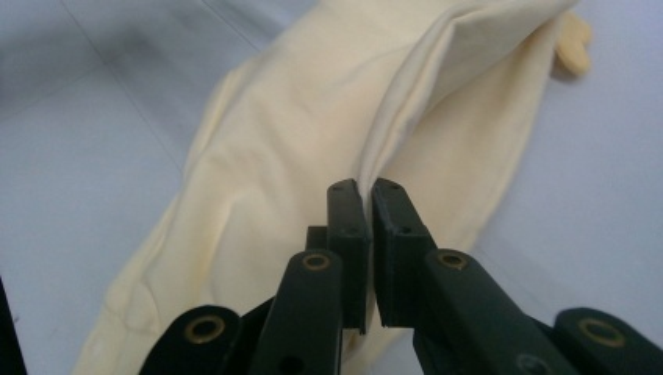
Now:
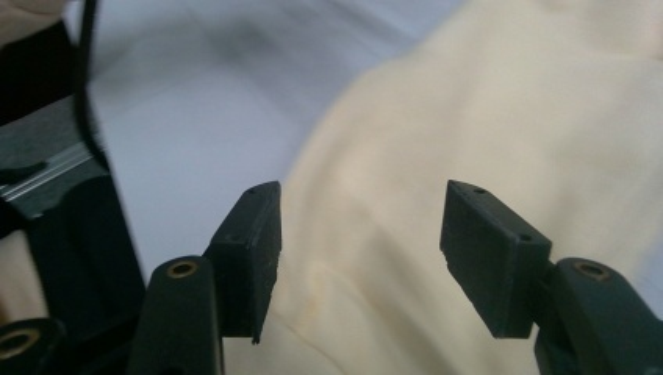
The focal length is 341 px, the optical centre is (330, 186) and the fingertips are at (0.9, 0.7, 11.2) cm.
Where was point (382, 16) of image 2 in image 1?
[263, 9]
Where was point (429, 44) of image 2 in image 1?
[291, 31]
